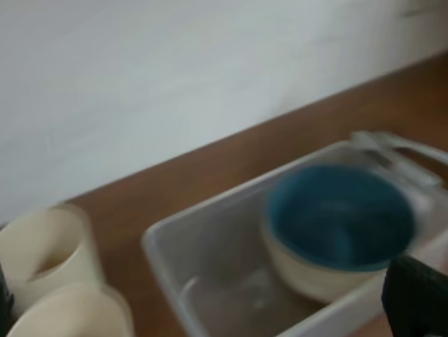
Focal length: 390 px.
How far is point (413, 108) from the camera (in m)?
0.763
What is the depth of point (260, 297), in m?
0.467
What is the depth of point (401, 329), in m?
0.088
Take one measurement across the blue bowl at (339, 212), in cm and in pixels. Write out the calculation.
Actual size ≈ 15.9 cm
Edge pixels: (268, 199), (414, 236)
Apparent size = √((414 - 268)² + (236 - 199)²) = 151 px
